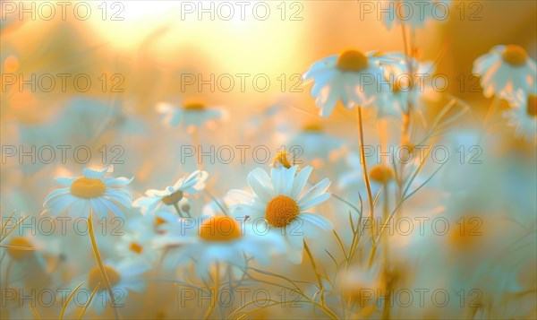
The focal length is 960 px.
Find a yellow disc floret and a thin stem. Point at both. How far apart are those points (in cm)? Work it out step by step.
Yellow disc floret: at (220, 229), depth ≈ 29.7 cm
Thin stem: at (365, 173), depth ≈ 30.5 cm
Difference in the image plane ≈ 4.9 cm
Depth difference = 30.5 − 29.7 = 0.8 cm
Total distance = √(difference in the image plane² + depth difference²) = √(4.9² + 0.8²) = 5.0 cm
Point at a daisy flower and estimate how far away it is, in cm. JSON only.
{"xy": [217, 242], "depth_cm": 28.4}
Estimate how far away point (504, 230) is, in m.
0.388
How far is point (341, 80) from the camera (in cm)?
38.2
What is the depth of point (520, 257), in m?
0.357
